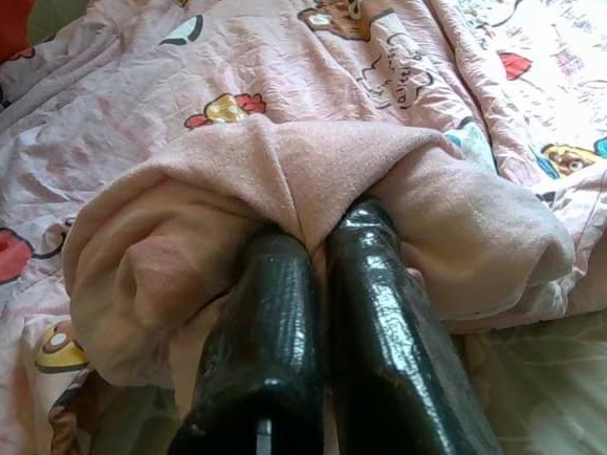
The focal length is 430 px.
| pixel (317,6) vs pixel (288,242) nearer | pixel (288,242) |
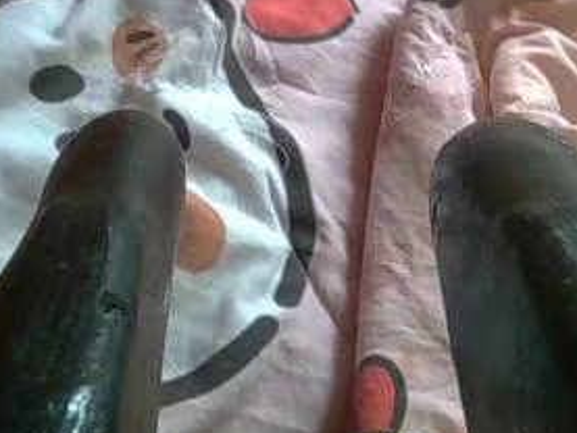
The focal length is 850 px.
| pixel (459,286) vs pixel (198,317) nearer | pixel (459,286) |
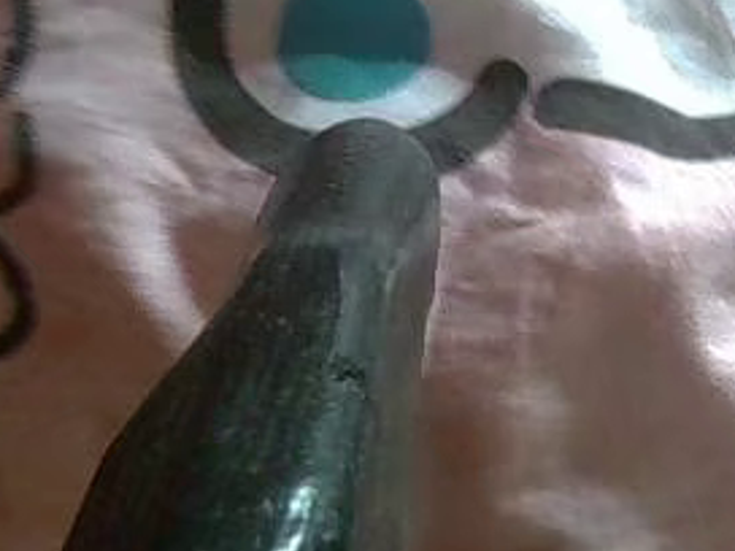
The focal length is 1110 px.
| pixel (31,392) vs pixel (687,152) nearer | pixel (687,152) |
